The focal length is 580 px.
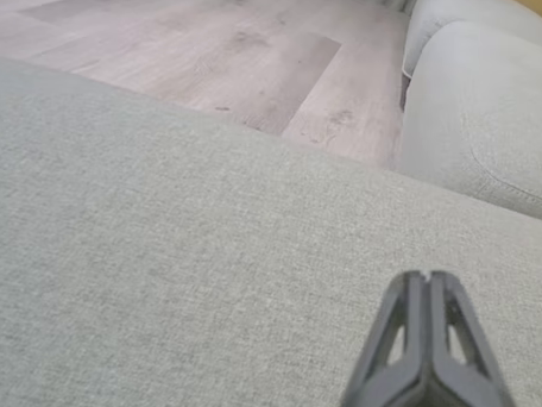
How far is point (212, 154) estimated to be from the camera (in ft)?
1.228

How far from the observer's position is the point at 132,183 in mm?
316

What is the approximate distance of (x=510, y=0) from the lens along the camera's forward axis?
246.3 centimetres

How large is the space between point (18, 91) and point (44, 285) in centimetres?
20.4

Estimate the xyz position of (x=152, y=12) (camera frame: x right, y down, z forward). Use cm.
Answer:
(-34.6, -58.2, 195.6)

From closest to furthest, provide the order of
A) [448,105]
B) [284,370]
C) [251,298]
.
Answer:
[284,370] → [251,298] → [448,105]

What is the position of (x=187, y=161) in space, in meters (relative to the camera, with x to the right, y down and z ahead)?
(-0.045, -0.024, 0.355)

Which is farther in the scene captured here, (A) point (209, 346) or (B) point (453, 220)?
(B) point (453, 220)

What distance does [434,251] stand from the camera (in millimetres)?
317

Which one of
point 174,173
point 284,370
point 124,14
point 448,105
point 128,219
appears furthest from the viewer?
point 124,14

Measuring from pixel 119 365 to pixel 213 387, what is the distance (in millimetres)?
31

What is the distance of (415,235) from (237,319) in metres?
0.135

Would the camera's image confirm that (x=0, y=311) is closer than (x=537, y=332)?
Yes

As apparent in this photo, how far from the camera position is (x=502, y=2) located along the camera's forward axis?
2201 millimetres

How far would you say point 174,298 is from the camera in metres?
0.243

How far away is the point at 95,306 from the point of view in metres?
0.231

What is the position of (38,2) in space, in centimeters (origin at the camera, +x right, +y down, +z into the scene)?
(-59.1, -52.3, 173.9)

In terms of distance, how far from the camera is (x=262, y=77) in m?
1.708

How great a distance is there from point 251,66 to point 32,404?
165.2 cm

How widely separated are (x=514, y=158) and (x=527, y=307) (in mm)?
381

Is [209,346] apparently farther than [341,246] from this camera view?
No

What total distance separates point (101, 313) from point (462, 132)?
58.0cm

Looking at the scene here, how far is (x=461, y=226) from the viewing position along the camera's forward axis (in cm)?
35.9
